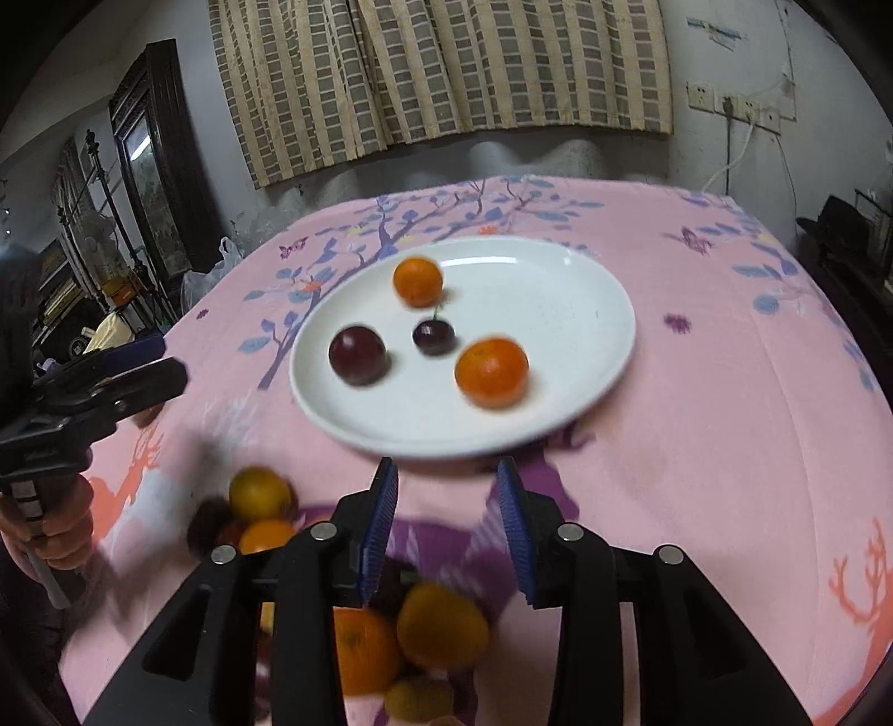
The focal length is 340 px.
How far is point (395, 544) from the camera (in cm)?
16.1
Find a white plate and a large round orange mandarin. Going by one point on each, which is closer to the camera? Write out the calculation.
White plate: pixel (544, 296), depth: about 28.2 cm
Large round orange mandarin: pixel (491, 369), depth: about 18.8 cm
Compare the depths: 18.8 < 28.2
Answer: large round orange mandarin
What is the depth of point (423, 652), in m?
0.10
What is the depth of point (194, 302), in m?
0.99
